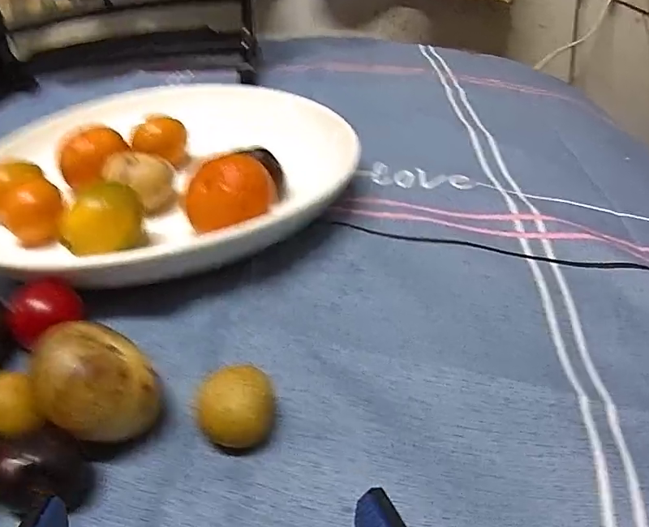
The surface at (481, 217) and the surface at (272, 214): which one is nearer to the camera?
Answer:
The surface at (272, 214)
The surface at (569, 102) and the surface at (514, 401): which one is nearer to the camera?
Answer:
The surface at (514, 401)
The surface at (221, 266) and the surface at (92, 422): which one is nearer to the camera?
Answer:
The surface at (92, 422)
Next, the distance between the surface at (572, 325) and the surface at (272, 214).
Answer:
5.7 in
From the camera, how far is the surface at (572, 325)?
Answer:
8.3 in
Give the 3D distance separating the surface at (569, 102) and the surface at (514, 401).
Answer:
18.7 in
